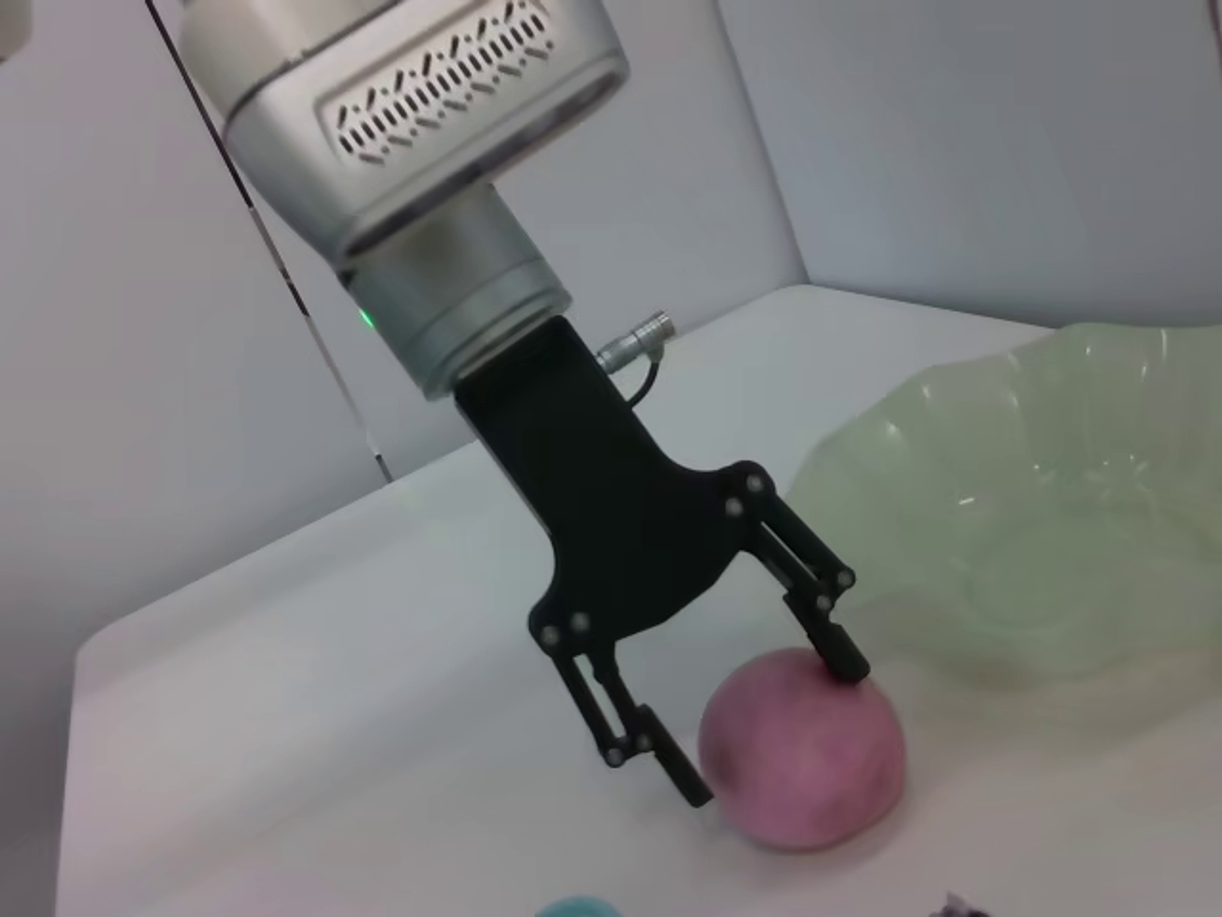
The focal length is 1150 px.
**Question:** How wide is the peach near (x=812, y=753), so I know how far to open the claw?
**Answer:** 6.4 centimetres.

